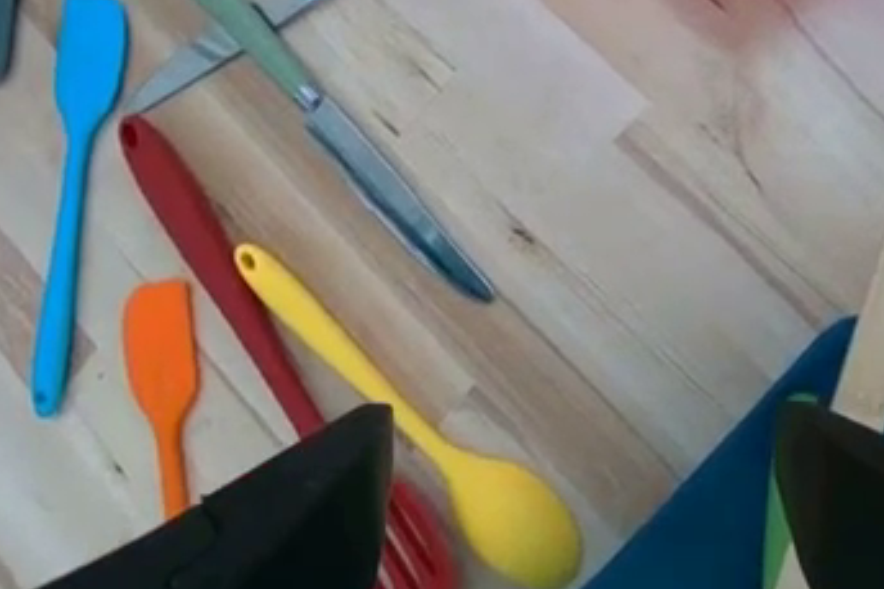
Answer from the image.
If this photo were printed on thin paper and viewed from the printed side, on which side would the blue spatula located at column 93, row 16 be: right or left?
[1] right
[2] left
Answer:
[2] left
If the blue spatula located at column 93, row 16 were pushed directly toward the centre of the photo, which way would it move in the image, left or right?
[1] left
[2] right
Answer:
[2] right
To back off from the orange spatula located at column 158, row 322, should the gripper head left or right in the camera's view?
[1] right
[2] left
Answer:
[1] right
